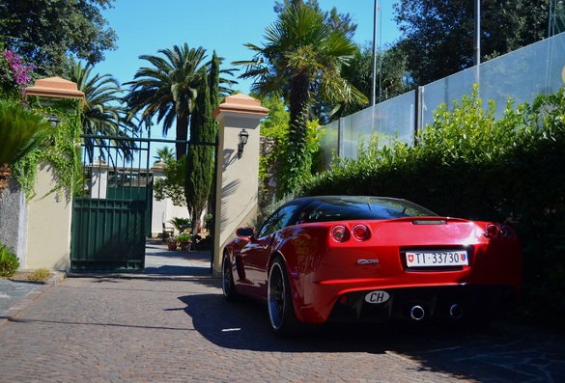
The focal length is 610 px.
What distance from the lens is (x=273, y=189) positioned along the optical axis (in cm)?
1693

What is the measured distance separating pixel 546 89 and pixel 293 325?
14.7ft

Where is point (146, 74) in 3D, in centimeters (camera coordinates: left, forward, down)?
(766, 3446, -658)

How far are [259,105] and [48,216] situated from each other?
505 cm

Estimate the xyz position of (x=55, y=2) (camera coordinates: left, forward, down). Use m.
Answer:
(7.91, 21.40, -6.60)

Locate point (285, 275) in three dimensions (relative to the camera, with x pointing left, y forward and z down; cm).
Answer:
(-3, 561, 77)

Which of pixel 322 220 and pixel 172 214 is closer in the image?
pixel 322 220

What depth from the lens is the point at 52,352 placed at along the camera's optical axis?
5.09m

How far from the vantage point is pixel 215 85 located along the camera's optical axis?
29.0m

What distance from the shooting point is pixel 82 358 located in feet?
16.0

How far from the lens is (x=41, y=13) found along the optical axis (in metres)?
21.3

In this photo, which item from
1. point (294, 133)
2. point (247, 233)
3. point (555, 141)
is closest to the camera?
point (555, 141)

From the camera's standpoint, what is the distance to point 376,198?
6.61m

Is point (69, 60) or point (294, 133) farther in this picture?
point (69, 60)

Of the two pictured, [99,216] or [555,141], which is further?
[99,216]

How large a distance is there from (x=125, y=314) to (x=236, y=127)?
6.82m

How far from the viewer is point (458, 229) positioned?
208 inches

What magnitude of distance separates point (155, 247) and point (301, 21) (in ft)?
49.0

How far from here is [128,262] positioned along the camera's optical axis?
42.3ft

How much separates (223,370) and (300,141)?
1190 cm

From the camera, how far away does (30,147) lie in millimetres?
10790

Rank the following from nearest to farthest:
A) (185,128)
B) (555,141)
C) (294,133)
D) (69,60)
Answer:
(555,141), (294,133), (69,60), (185,128)

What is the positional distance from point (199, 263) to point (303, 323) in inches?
479
